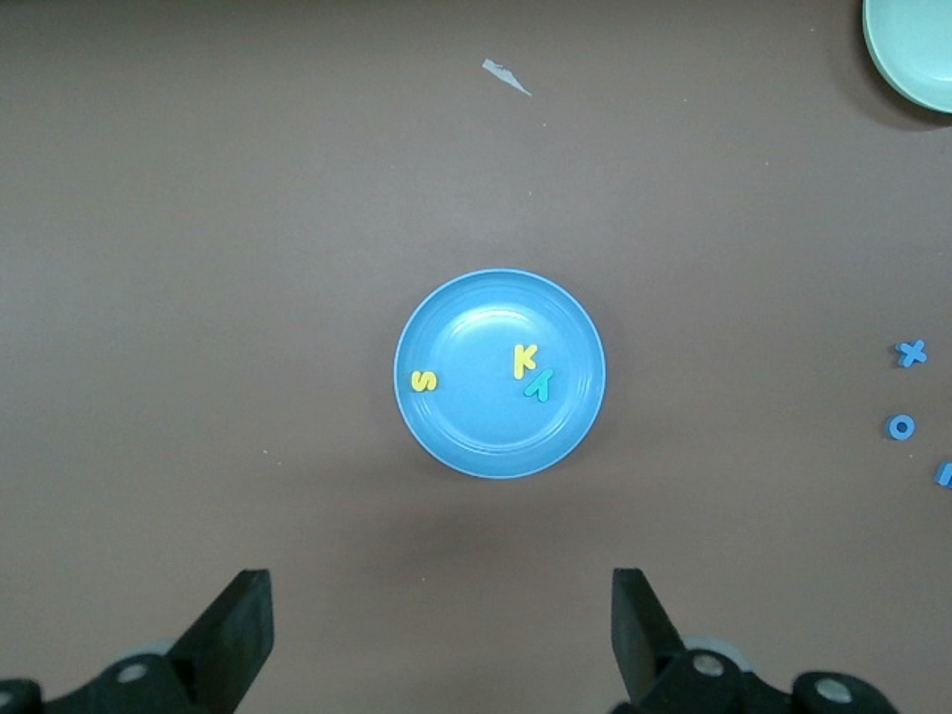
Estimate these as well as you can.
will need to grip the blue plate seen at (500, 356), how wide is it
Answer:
Looks like 19.7 cm.
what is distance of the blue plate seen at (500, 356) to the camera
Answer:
Estimated at 55.5 cm.
